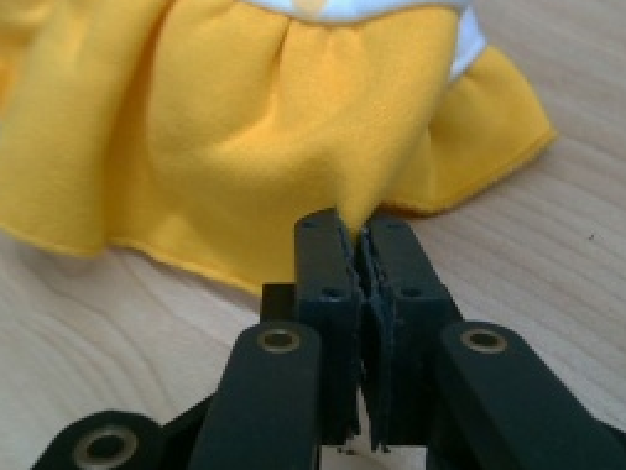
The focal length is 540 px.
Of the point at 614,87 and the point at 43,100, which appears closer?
the point at 43,100

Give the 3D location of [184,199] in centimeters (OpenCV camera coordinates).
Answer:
(-3.3, -0.9, 13.6)

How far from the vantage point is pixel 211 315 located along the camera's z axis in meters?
0.141

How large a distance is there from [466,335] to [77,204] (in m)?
0.106

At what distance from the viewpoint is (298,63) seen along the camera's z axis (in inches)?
4.38

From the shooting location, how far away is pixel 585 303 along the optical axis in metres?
0.132

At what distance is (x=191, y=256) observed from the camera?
14.7 cm

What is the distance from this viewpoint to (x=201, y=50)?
0.129 metres

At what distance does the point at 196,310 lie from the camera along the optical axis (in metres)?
0.142

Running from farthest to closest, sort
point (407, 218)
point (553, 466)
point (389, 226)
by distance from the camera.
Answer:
1. point (407, 218)
2. point (389, 226)
3. point (553, 466)

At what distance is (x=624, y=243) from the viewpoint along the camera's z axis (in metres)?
0.139

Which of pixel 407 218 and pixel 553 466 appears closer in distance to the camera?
pixel 553 466

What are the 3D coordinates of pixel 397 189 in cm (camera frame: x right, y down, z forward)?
(2.1, -1.2, 13.8)

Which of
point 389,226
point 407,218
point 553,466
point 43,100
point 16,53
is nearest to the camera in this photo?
point 553,466

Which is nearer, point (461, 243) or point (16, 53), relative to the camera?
point (461, 243)

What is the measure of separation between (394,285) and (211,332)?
73 mm

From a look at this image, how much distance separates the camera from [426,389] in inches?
3.05

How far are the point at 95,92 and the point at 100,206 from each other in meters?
0.030

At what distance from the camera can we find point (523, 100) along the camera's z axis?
15.0 cm

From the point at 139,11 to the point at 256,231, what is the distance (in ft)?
0.209

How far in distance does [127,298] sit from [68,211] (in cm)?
2.8

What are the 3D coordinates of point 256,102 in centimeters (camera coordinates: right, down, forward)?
(-1.2, -2.8, 11.3)

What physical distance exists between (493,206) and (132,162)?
9.9 centimetres
